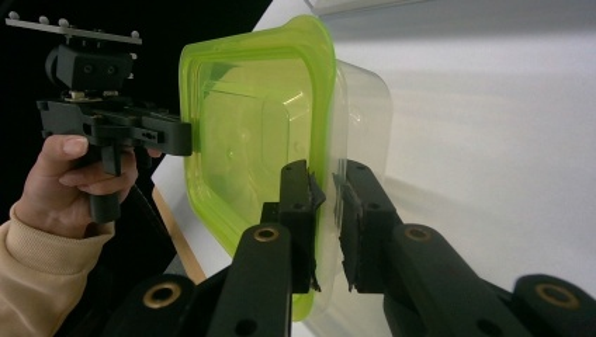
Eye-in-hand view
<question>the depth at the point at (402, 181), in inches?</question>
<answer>about 7.4 inches</answer>
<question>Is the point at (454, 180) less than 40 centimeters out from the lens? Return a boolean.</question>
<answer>true</answer>
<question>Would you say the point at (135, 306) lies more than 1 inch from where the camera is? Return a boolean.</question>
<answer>true</answer>
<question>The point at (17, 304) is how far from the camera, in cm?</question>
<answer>about 29.2 centimeters</answer>
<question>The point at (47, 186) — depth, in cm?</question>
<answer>about 25.5 centimeters</answer>
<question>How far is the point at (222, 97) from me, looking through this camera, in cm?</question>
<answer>about 18.6 centimeters</answer>
